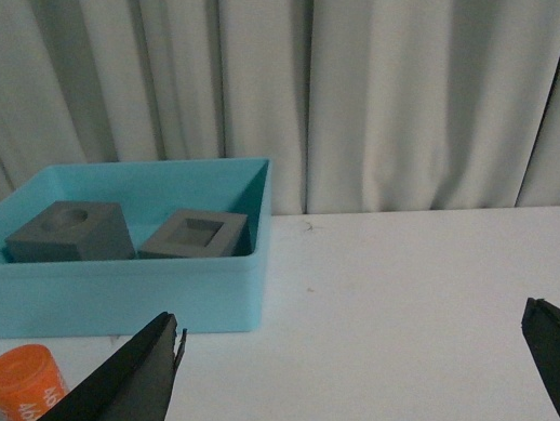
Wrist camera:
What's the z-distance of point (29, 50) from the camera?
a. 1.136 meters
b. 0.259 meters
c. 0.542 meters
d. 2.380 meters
c
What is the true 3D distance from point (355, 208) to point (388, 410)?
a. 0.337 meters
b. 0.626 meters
a
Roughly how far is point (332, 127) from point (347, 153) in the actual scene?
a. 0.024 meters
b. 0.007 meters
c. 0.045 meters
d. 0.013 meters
c
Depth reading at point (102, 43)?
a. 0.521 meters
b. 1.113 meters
a
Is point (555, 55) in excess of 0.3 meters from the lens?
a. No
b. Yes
b
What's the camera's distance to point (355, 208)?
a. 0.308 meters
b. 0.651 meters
b
